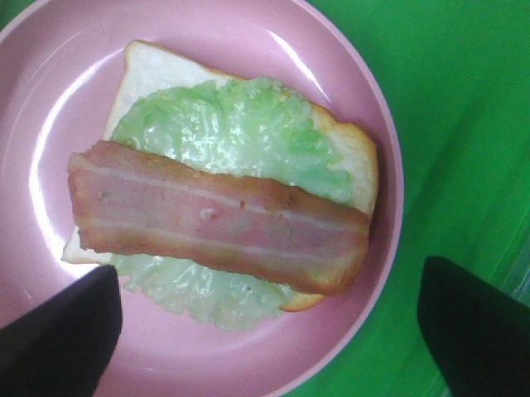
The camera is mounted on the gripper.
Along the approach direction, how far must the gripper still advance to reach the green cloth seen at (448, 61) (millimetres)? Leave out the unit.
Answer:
127
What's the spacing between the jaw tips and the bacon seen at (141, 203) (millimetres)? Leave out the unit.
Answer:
84
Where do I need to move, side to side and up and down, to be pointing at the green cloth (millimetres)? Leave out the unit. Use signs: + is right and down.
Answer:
+100, -54
